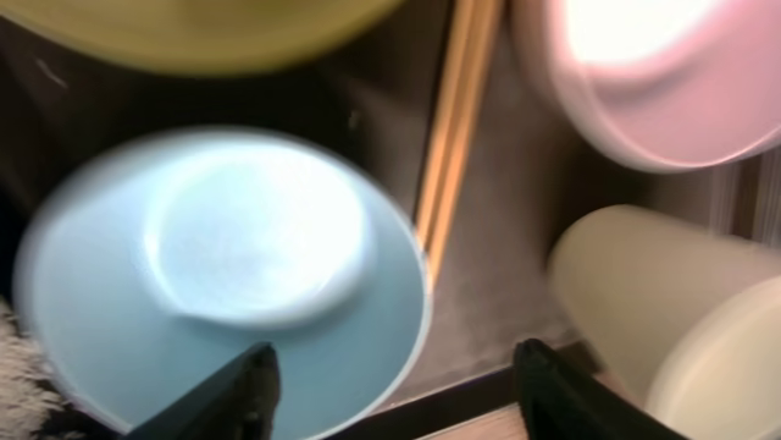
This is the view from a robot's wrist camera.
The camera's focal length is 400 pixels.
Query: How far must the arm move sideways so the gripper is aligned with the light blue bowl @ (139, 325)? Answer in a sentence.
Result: The side-to-side move that centers the gripper on the light blue bowl @ (139, 325) is 9.6 centimeters left.
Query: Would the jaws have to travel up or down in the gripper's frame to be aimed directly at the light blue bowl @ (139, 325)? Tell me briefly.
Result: Move the gripper down.
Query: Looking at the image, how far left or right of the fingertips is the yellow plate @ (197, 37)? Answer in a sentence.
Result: The left-right offset of the yellow plate @ (197, 37) with respect to the end effector is 6.5 centimeters left.
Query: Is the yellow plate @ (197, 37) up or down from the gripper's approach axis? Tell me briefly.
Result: Move up.
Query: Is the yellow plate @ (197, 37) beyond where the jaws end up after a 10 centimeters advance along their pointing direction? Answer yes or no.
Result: No.
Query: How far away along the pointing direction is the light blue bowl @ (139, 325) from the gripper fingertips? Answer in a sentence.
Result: The light blue bowl @ (139, 325) lies ahead of the gripper tips, along the gripper axis, by 4.6 centimeters.
